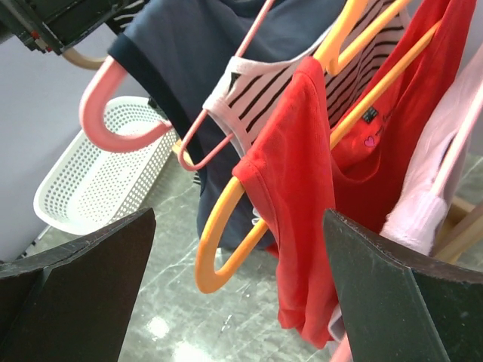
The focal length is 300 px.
Determine if the end effector, advanced 5.4 cm along its pointing direction, would still be short of the red garment @ 292,179. Answer yes or no.
Answer:
No
How far must I translate sideways so my jaws align with the red garment @ 292,179 (centimetres)?
Answer:
right 3.0
How far in front of the end effector tip, along its axis, is the fabric @ 176,48 (centimetres)?
Answer:
12.7
Is the fabric @ 176,48 left or right of the gripper, and by how much (centimetres)?
Answer:
left 4.7
